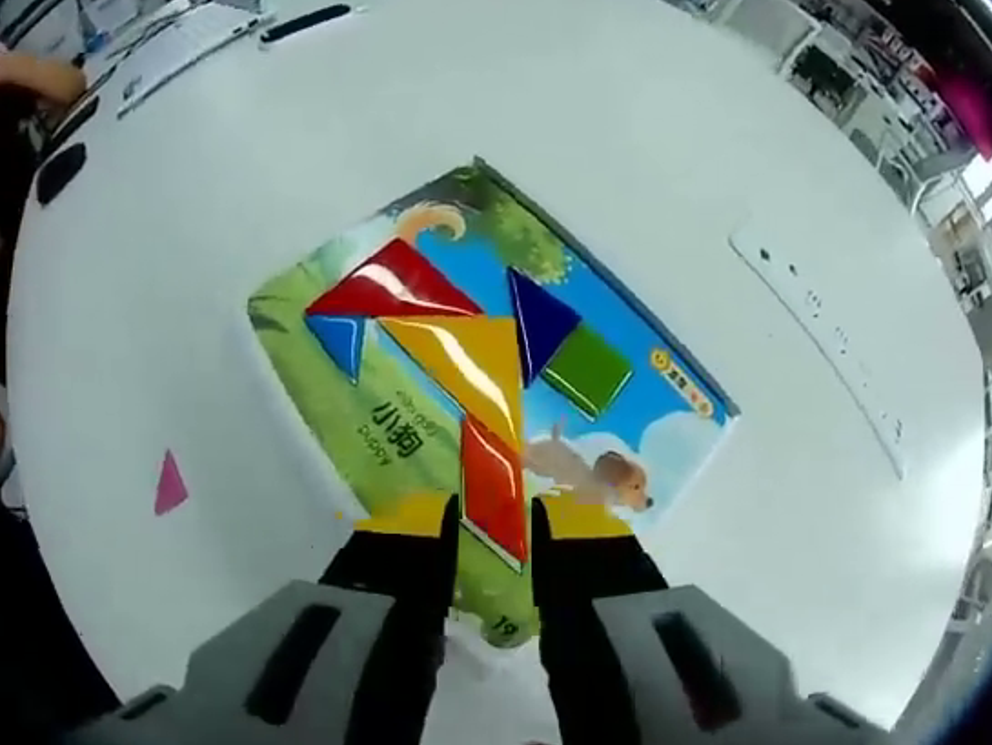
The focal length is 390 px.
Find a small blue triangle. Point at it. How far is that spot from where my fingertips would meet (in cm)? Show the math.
Where the fingertips would meet: pixel (524, 474), depth ≈ 12.8 cm
Small blue triangle: pixel (546, 319), depth ≈ 17.4 cm
Forward = object depth - fingertip depth = 17.4 - 12.8 = 4.6 cm
Right of the fingertips ≈ 1.3 cm
Down from the fingertips ≈ -5.4 cm
Total distance = √(forward² + right² + down²) = √(4.6² + 1.3² + (-5.4)²) = 7.2 cm
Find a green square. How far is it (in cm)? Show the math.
Position in the image: (587, 368)
Opposite edges: (560, 347), (616, 396)
Apparent size = √((616 - 560)² + (396 - 347)²) = 74 px
True size ≈ 3.4 cm
Distance from the camera = focal length × true size / apparent size = 390 × 3.4 / 74 = 17.9 cm
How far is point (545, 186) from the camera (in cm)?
24.1
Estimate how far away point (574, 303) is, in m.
0.18
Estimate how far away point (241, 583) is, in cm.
12.2
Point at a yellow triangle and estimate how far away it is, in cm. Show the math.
Position in the image: (470, 352)
Opposite edges: (444, 388), (513, 319)
Apparent size = √((513 - 444)² + (388 - 319)²) = 98 px
True size ≈ 4.3 cm
Distance from the camera = focal length × true size / apparent size = 390 × 4.3 / 98 = 17.1 cm
